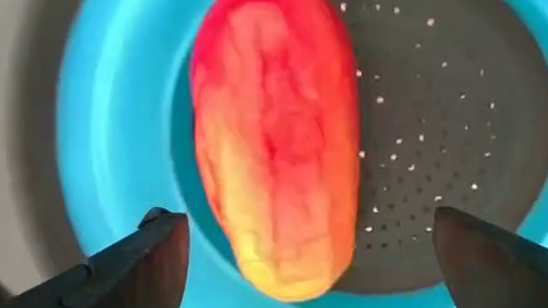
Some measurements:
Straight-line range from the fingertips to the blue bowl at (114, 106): 8 centimetres.
